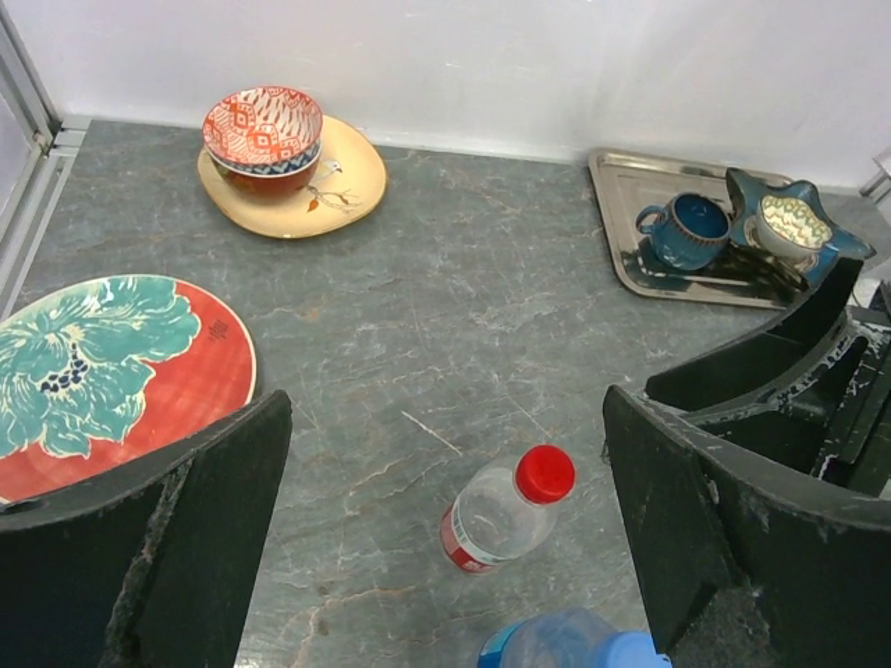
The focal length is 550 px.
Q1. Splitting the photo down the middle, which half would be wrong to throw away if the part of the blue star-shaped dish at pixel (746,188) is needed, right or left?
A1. Right.

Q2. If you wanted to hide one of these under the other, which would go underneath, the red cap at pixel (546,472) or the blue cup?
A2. The red cap.

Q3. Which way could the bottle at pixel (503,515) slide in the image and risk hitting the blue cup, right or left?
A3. Right.

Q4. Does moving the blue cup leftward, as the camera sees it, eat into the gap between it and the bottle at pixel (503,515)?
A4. Yes.

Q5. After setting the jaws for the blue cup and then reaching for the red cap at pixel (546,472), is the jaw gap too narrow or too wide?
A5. Too wide.

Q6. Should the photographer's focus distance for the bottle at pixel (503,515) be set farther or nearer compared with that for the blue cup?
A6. Nearer.

